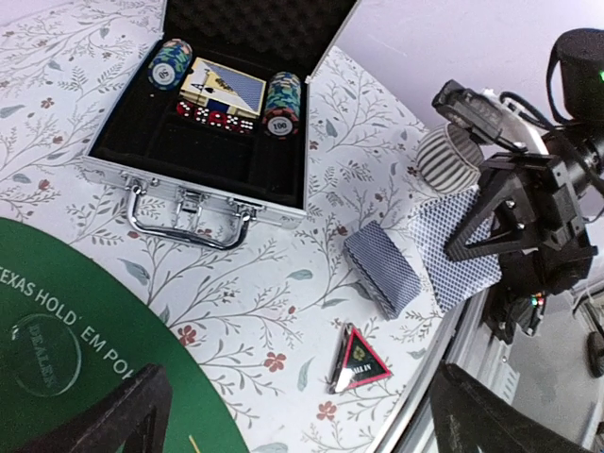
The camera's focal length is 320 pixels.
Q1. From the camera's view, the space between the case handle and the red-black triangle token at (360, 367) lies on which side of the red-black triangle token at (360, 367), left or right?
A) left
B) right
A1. A

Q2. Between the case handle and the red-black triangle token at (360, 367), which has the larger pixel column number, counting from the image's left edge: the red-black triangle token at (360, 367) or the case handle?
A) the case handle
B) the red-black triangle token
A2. B

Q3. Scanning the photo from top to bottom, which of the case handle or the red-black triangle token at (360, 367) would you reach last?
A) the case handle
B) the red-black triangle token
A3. B

